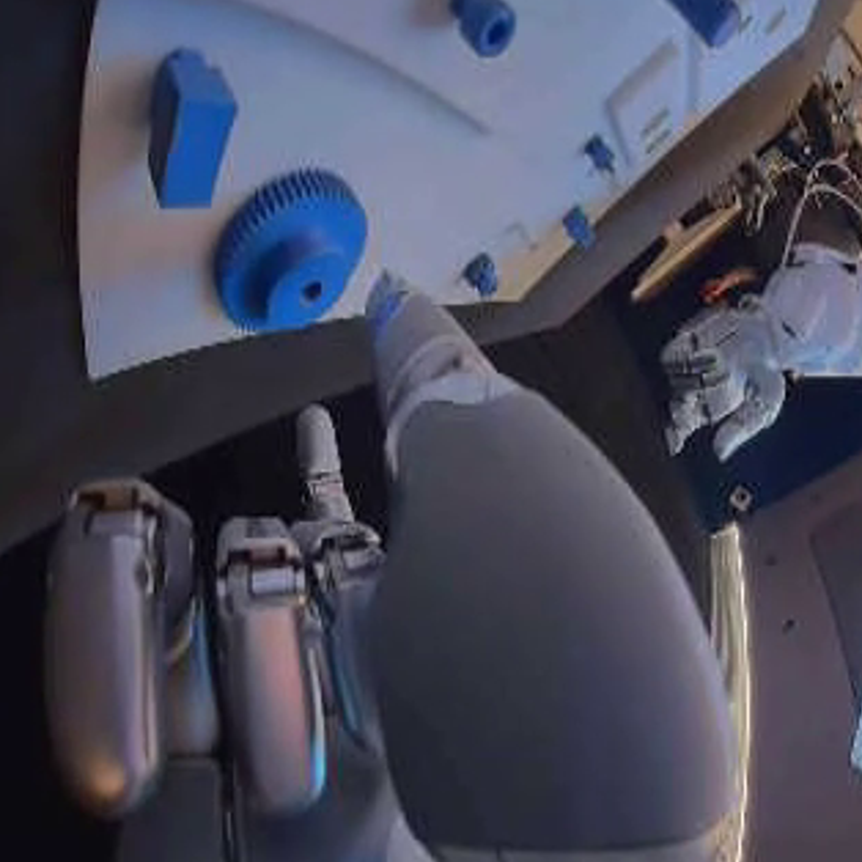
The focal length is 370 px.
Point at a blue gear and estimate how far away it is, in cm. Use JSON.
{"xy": [295, 242], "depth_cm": 11.1}
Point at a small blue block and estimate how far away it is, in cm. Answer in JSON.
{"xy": [196, 111], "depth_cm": 4.7}
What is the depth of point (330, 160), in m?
0.106
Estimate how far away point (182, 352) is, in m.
0.135
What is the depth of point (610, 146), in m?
0.193
